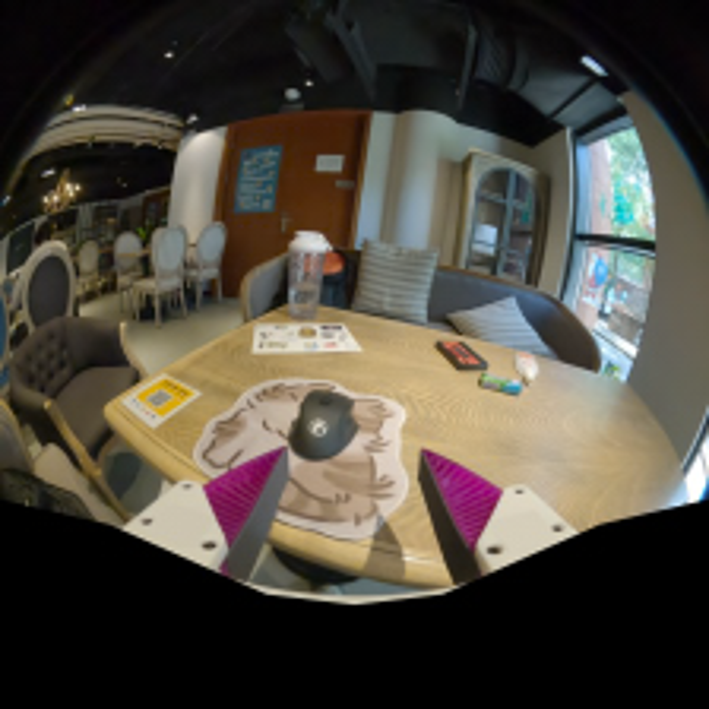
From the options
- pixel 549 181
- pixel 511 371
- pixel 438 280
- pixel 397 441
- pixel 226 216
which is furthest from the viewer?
pixel 226 216

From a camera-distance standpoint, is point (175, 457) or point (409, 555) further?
point (175, 457)

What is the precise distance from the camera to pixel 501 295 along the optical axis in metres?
1.467

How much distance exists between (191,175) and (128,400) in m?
3.911

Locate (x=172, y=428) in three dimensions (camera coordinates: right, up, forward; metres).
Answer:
(-0.233, -0.096, 0.288)

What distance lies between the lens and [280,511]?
0.723 ft

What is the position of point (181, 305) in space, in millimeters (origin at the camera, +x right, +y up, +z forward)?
(-1978, 549, 2688)

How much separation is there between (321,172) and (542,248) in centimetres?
244.8

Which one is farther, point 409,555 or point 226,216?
point 226,216

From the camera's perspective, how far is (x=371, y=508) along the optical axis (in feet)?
0.783

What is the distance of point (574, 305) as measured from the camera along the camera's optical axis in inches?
69.40

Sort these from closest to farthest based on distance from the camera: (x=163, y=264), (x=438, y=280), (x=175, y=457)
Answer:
1. (x=175, y=457)
2. (x=438, y=280)
3. (x=163, y=264)

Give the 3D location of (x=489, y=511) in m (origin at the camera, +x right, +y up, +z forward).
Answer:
(0.052, -0.061, 0.085)

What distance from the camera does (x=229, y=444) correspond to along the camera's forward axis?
288 mm

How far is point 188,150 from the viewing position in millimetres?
2468

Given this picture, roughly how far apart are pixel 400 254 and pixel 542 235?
1682mm

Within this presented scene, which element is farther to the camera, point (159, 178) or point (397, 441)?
point (159, 178)

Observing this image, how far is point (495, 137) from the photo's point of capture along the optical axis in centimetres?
193.0

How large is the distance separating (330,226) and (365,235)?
1.427ft

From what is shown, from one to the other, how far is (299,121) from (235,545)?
141.57 inches

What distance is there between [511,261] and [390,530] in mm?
2726

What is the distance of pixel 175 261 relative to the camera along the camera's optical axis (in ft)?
7.591

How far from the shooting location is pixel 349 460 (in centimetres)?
29.5
